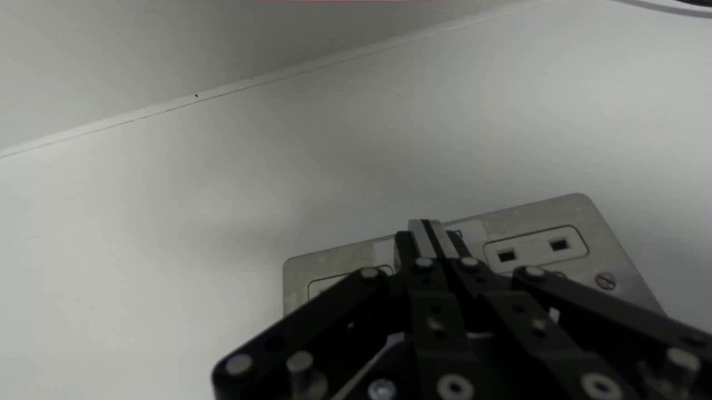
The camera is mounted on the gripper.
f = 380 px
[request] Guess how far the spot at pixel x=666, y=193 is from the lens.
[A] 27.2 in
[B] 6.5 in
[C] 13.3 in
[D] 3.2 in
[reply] [B] 6.5 in
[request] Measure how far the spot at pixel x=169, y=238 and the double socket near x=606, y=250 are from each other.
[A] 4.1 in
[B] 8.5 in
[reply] [B] 8.5 in
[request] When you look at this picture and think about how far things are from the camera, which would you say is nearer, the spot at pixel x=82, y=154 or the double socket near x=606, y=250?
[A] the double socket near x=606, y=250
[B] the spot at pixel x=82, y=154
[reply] [A] the double socket near x=606, y=250
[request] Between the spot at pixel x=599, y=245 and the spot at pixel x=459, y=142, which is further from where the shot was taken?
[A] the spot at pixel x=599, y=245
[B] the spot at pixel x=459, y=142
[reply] [B] the spot at pixel x=459, y=142
